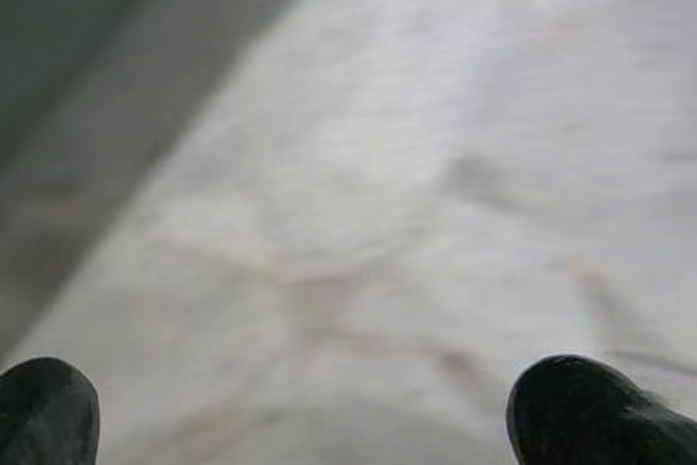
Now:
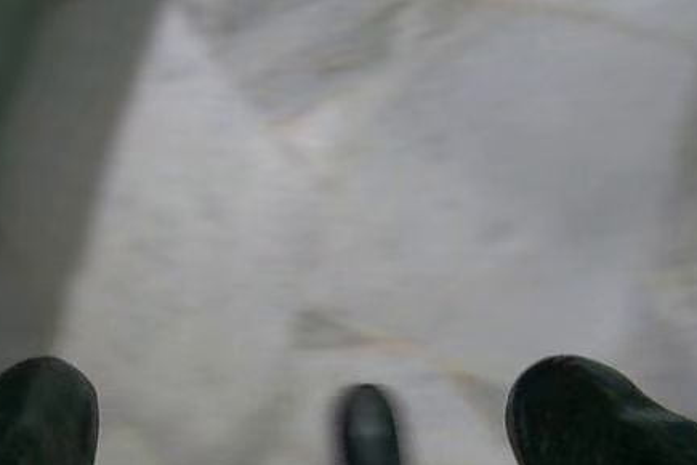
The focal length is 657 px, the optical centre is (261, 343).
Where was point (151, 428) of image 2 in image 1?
[271, 209]
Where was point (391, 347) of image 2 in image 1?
[539, 224]
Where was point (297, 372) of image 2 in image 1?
[438, 211]
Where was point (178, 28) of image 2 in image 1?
out of view
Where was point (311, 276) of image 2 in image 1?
[491, 125]
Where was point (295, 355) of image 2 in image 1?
[444, 194]
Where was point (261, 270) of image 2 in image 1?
[446, 100]
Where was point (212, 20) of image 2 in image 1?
out of view
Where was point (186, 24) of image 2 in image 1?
out of view
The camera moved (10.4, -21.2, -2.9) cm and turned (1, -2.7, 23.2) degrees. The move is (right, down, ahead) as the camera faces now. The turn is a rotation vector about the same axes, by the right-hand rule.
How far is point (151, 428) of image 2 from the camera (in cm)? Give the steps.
Same point in image 1: (271, 209)
Lens distortion: small
Corrected for the turn = (271, 209) rotated by (-1, 2.7, -23.2) degrees = (250, 221)
Disparity in y = 221 − 428 = -207 px
Pixels from centre = 221 − 343 = -122 px
Depth = (focal length × move down − pixels from centre × move ahead) ÷ disparity = (657 × (-21.2) − (-122) × (-2.9)) ÷ (-207) = (-13928.4 − 353.8) ÷ (-207) = -14282.2 ÷ (-207) = 69.0 cm
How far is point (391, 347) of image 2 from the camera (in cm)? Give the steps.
Same point in image 1: (539, 224)
Lens distortion: small
Corrected for the turn = (539, 224) rotated by (-1, 2.7, -23.2) degrees = (505, 126)
Disparity in y = 126 − 347 = -221 px
Pixels from centre = 126 − 343 = -217 px
Depth = (focal length × move down − pixels from centre × move ahead) ÷ disparity = (657 × (-21.2) − (-217) × (-2.9)) ÷ (-221) = (-13928.4 − 629.3) ÷ (-221) = -14557.7 ÷ (-221) = 65.9 cm
